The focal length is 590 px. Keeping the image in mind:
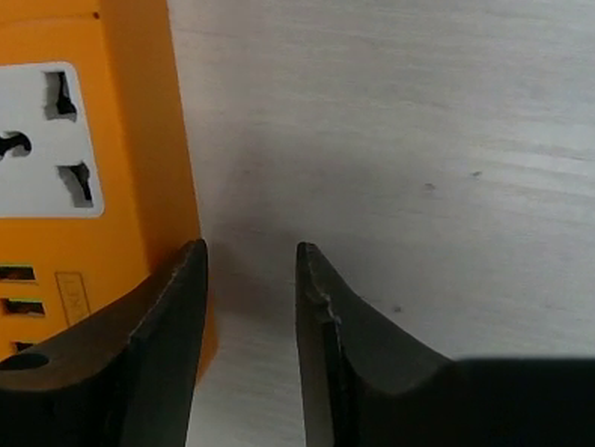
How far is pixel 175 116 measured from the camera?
143 millimetres

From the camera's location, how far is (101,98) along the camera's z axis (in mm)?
115

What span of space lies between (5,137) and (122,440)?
83mm

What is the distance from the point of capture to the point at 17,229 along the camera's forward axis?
0.440 feet

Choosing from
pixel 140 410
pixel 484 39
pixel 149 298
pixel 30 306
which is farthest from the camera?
pixel 30 306

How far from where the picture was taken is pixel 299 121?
0.14m

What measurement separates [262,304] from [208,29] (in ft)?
0.24

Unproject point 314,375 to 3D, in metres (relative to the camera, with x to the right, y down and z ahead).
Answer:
(0.003, 0.025, 0.099)

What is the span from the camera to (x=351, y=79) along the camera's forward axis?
135 mm

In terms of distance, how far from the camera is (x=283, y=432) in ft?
0.59

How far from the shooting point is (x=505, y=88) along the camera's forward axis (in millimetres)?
130

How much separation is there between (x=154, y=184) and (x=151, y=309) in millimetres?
41

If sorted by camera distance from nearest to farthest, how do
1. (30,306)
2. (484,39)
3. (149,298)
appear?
(149,298)
(484,39)
(30,306)

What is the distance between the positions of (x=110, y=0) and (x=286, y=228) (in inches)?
2.75

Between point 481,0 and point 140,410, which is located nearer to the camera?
point 140,410

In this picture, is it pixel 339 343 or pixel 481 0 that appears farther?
pixel 481 0

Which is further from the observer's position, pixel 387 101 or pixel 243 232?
pixel 243 232

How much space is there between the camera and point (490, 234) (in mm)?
144

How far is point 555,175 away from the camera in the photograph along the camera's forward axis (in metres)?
0.14

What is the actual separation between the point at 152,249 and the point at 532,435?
0.11 m

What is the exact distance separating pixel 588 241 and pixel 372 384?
96 mm

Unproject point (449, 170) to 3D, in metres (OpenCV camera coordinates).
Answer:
(0.036, -0.012, 0.140)

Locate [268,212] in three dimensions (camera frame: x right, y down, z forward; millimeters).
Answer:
(-7, -3, 153)
